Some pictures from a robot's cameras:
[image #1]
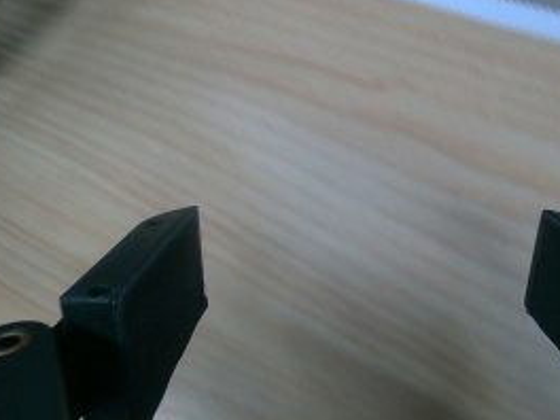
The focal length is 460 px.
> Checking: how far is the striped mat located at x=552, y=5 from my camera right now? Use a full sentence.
The striped mat located at x=552, y=5 appears at a camera distance of 6.6 inches.
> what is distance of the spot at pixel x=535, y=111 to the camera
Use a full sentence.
From the lens, the spot at pixel x=535, y=111 is about 5.8 inches away.
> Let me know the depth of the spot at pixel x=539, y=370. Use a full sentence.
The spot at pixel x=539, y=370 appears at a camera distance of 4.5 inches.
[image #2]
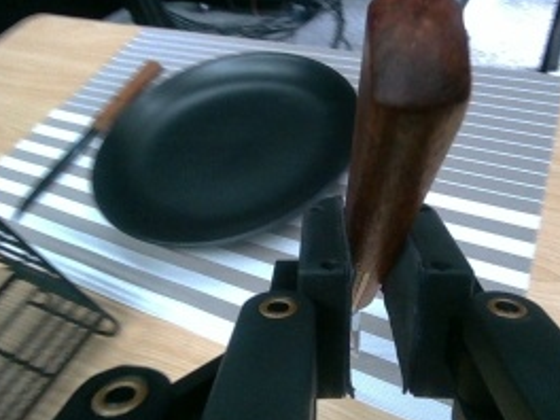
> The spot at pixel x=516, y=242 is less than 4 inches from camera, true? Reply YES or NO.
NO
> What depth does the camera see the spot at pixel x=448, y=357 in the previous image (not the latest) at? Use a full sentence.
Seen from the camera, the spot at pixel x=448, y=357 in the previous image (not the latest) lies at a depth of 4.7 inches.
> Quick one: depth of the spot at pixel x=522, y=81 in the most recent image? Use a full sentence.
The spot at pixel x=522, y=81 in the most recent image lies at roughly 14.2 inches from the camera.
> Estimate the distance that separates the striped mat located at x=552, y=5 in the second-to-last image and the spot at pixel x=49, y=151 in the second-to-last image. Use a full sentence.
The distance separating the striped mat located at x=552, y=5 in the second-to-last image and the spot at pixel x=49, y=151 in the second-to-last image is roughly 7.7 inches.
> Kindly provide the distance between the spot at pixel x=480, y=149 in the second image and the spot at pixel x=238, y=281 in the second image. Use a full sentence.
Measured point to point, the spot at pixel x=480, y=149 in the second image and the spot at pixel x=238, y=281 in the second image are 7.8 inches apart.
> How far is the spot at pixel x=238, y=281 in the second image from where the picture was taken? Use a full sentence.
The camera sees the spot at pixel x=238, y=281 in the second image at a depth of 11.9 inches.
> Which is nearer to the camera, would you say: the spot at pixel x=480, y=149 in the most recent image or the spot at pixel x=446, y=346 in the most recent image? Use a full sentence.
Of the spot at pixel x=480, y=149 in the most recent image and the spot at pixel x=446, y=346 in the most recent image, the one in front from the camera's view is the spot at pixel x=446, y=346 in the most recent image.
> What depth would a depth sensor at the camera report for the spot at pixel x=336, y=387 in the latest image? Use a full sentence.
The spot at pixel x=336, y=387 in the latest image has a depth from the camera of 3.2 inches.
